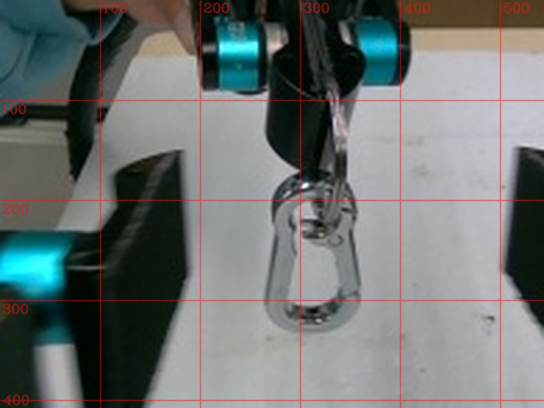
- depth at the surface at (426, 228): 14.9 in.
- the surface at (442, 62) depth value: 21.0 in.
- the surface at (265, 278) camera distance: 13.8 in.
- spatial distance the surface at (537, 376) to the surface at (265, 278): 5.9 in.
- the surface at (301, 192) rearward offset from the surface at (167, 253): 1.0 in.
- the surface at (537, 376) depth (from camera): 11.8 in.
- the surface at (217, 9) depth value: 5.5 in.
